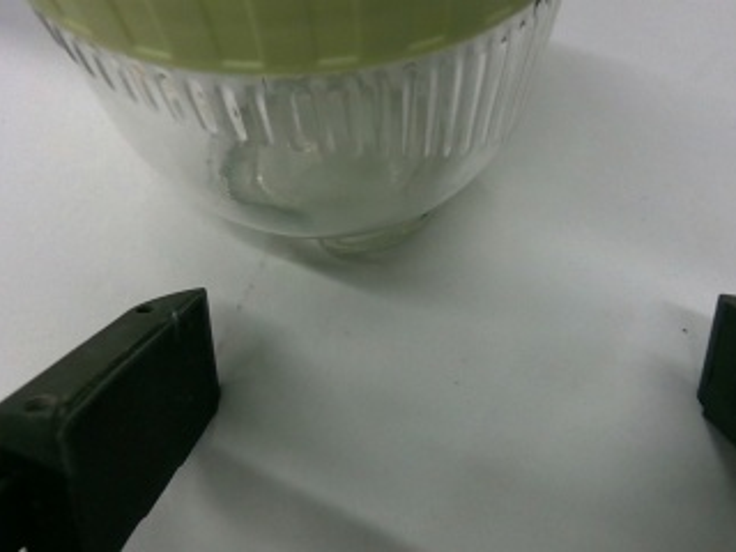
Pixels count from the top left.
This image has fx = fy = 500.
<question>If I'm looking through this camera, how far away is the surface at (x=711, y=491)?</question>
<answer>8.8 centimetres</answer>
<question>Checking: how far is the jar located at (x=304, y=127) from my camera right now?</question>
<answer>6.3 centimetres</answer>
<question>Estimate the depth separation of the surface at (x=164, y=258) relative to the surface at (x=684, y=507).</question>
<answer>2.8 centimetres</answer>
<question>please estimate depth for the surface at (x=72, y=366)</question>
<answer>6.4 centimetres</answer>
